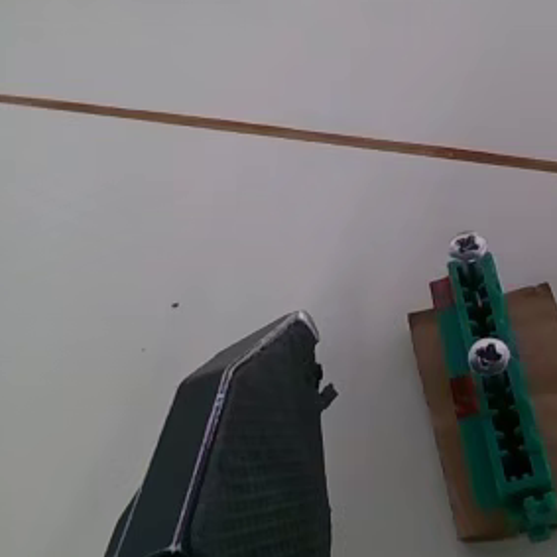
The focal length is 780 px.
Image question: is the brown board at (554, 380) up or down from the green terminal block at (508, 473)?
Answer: up
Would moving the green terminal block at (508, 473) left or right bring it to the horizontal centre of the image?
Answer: left
